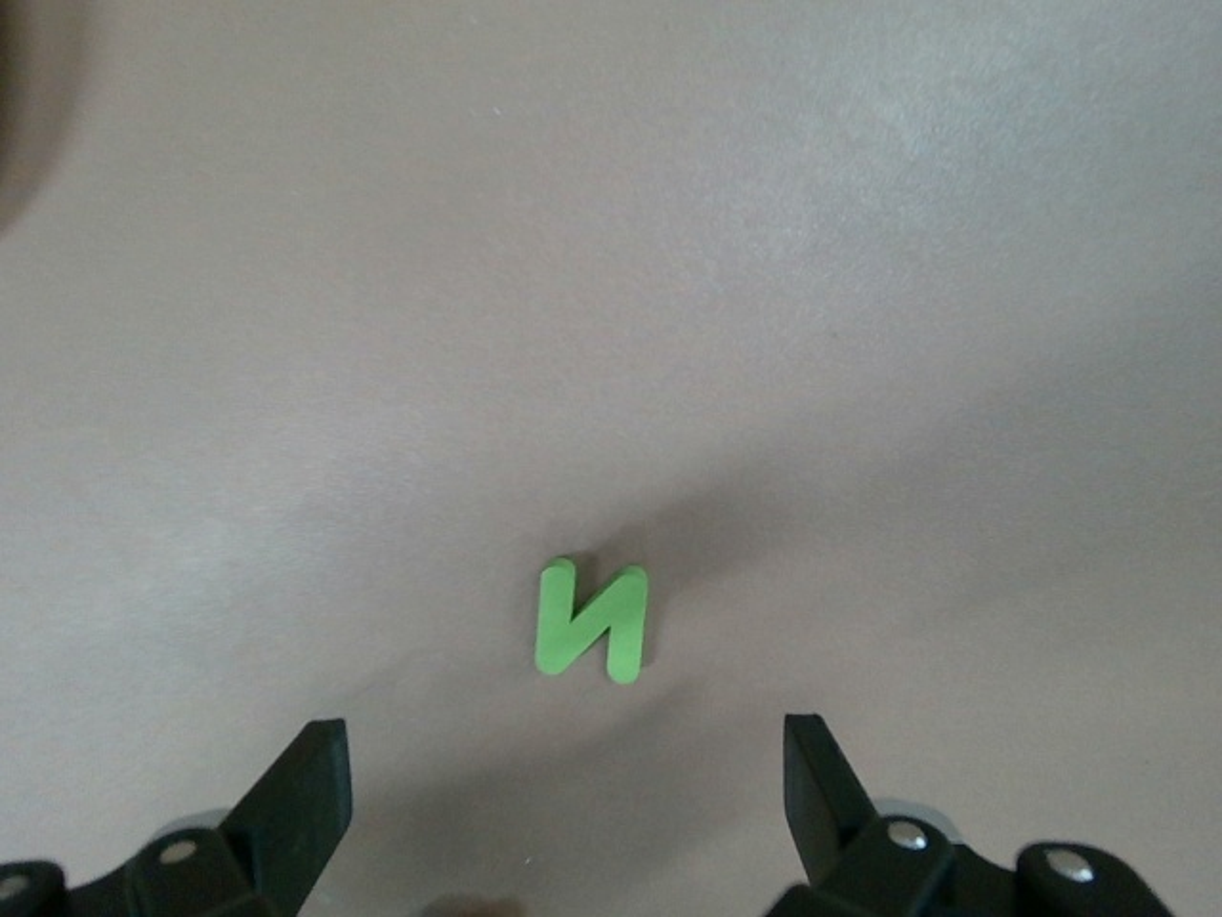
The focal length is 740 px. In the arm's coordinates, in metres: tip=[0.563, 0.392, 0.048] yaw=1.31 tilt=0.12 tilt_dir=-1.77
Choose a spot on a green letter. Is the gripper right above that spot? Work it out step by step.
Green letter: pixel (617, 610)
Where the gripper would land: (593, 654)
Error right in the picture ~ 0.007 m
Error up in the picture ~ 0.013 m
Picture right, in the arm's axes = (cos(yaw), sin(yaw)) = (cos(1.31), sin(1.31)) = (0.258, 0.966)
Picture up, in the arm's axes = (-sin(yaw), cos(yaw)) = (-0.966, 0.258)
Move = error right * picture right + error up * picture up = 0.007 * (0.258, 0.966) + 0.013 * (-0.966, 0.258) = (-0.011, 0.010) m
Target = tip + move = (0.563, 0.392) + (-0.011, 0.010) = (0.552, 0.402) m
Distance to move = sqrt((-0.011)**2 + 0.010**2) = 0.015 m
Lined up (within 0.02 m)? 0.015 < 0.02, so yes
